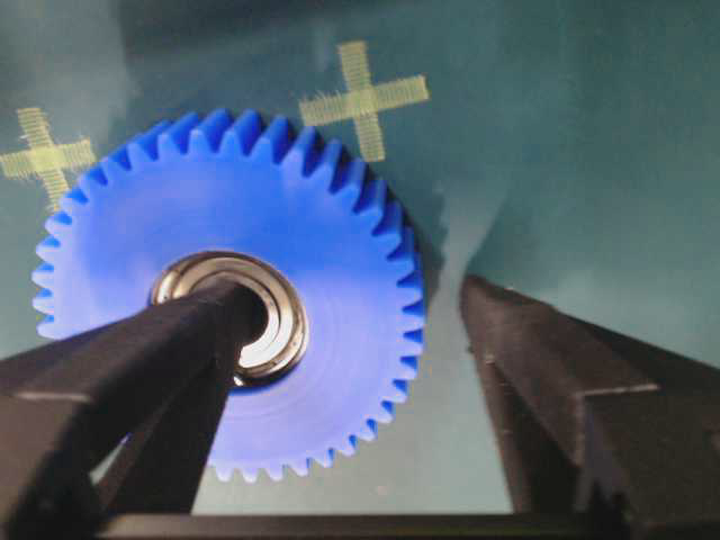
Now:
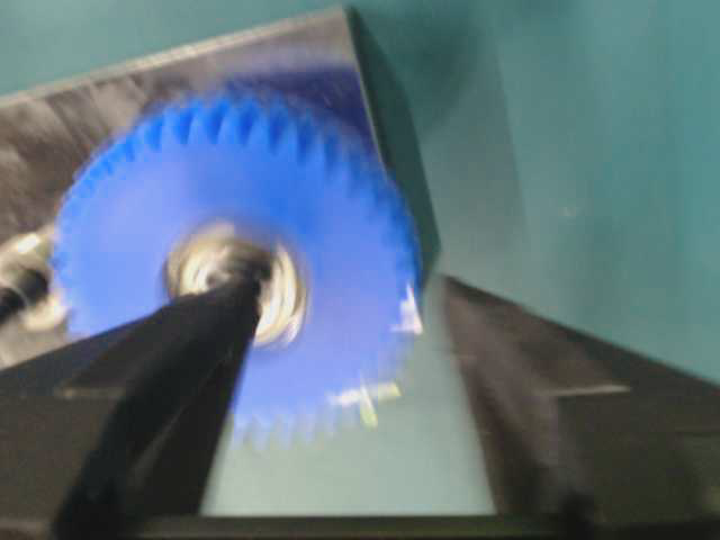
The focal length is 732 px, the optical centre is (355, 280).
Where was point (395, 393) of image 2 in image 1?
[421, 98]
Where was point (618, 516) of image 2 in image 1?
on the gripper
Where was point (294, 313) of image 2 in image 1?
moved
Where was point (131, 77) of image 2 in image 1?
out of view
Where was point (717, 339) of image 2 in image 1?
out of view
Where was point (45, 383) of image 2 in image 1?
on the gripper
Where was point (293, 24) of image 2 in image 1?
out of view
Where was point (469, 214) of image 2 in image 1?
out of view
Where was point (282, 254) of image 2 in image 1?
moved
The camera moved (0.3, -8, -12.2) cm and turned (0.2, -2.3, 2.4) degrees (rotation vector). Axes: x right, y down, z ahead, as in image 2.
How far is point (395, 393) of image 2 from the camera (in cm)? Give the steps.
Same point in image 1: (421, 98)
Lens distortion: small
With the camera's turn undone = (421, 98) rotated by (-0.2, 2.3, -2.4) degrees = (443, 97)
Parallax in y = 97 - 393 = -296 px
Pixels from centre = 97 - 280 = -183 px
Depth = (focal length · move down - pixels from centre · move ahead) / parallax = (732 · (-8) - (-183) · (-12.2)) / (-296) = (-5856 - 2232.6) / (-296) = -8088.6 / (-296) = 27.3 cm
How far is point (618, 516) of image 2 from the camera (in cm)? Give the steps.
Same point in image 1: it moves with the camera, so can't triangulate
Depth by eye ≈ 7.9 cm
